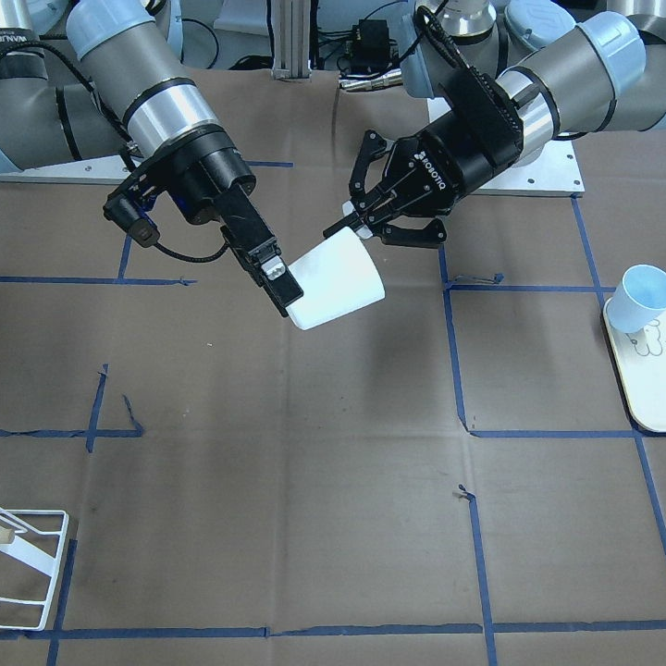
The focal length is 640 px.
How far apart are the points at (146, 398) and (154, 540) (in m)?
0.19
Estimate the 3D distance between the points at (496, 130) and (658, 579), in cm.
58.9
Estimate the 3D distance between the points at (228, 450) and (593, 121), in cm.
58.3
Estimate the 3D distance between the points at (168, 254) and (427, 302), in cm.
39.9
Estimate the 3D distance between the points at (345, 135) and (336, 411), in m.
0.52
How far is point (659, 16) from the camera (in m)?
0.67
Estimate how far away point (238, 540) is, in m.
0.78
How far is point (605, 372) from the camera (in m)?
0.92
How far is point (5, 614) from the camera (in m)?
0.73
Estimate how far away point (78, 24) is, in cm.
56.5
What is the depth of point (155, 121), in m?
0.56
